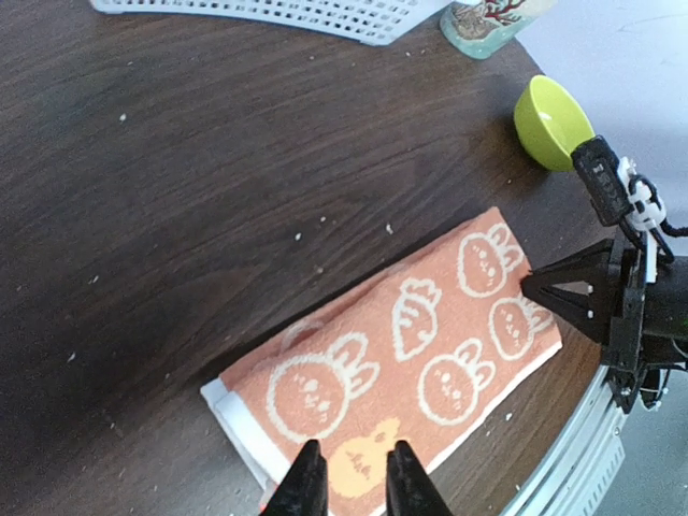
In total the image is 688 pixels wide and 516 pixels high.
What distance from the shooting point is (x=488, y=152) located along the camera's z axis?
32.0 centimetres

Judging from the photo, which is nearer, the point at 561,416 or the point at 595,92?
the point at 561,416

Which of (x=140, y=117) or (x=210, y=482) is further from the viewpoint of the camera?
(x=140, y=117)

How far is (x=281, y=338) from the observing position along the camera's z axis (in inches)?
8.12

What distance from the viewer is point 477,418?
23.3 centimetres

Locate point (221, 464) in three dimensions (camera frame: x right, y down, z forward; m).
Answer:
(-0.076, 0.113, 0.179)

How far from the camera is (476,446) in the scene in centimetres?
24.2

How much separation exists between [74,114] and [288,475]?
264mm

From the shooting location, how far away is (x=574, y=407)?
0.292 metres

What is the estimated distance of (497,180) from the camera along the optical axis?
0.315 meters

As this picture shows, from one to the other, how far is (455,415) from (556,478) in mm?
160

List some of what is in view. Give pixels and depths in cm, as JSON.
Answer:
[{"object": "bunny towel", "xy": [409, 343], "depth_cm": 22.5}]

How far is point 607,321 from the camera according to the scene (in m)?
0.204

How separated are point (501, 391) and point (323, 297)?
0.151 metres

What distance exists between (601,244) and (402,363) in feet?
0.553

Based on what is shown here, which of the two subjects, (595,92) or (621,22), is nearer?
(621,22)

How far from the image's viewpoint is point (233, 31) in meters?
0.248

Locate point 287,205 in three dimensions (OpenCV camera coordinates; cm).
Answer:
(-4.3, -4.1, 23.1)
